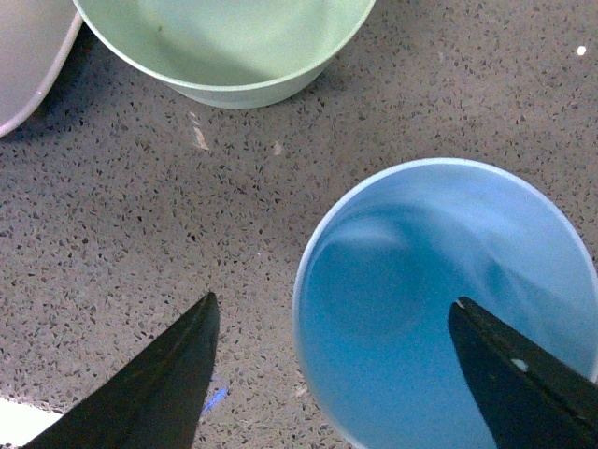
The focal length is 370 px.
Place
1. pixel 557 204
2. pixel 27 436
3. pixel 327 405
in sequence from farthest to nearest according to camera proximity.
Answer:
pixel 557 204
pixel 27 436
pixel 327 405

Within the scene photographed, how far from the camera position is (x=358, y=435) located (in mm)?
87

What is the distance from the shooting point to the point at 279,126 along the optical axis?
17.9cm

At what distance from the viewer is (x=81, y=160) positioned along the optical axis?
171 millimetres

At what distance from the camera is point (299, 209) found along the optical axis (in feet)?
0.577

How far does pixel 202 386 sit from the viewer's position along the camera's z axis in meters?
0.088

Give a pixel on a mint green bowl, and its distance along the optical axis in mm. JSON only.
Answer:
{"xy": [224, 43], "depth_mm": 177}

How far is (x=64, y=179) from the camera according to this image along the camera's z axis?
0.557 ft

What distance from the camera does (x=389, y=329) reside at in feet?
0.553

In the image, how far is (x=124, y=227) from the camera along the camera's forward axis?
6.67 inches

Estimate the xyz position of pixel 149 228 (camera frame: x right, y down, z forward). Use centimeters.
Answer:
(-6.8, -0.1, 17.0)

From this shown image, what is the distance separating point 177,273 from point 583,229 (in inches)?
7.83

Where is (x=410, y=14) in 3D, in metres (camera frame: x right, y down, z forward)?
(0.058, -0.111, 0.191)

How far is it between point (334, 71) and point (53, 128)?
5.34 inches

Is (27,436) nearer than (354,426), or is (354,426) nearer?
(354,426)

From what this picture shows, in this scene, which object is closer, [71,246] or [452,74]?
[71,246]

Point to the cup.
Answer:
(438, 310)

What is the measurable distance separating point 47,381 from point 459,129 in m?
0.224

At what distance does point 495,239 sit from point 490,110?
99mm
